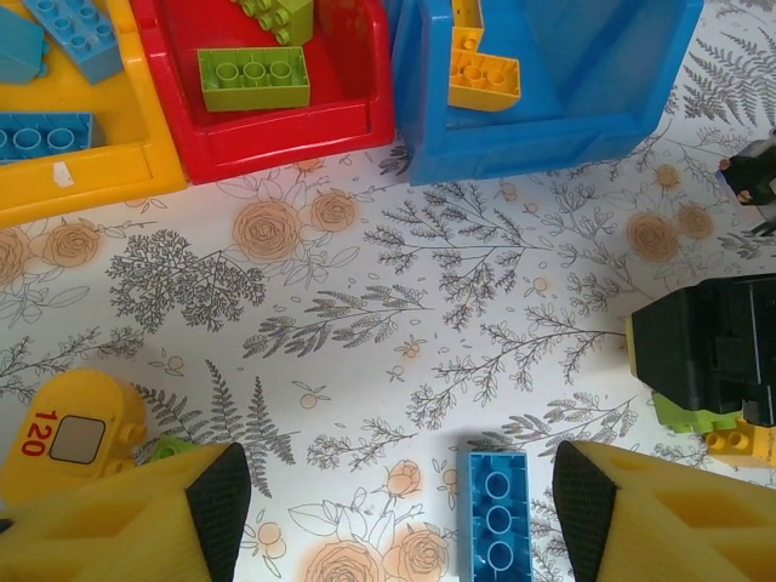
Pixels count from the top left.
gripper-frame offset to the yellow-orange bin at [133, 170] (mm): left: 135; up: 23; forward: 174
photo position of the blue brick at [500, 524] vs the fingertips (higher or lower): lower
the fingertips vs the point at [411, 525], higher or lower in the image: higher
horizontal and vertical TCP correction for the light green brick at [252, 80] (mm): left: 87; up: 63
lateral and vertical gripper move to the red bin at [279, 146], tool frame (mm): left: 65; up: 30
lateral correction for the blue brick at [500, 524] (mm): right: 52
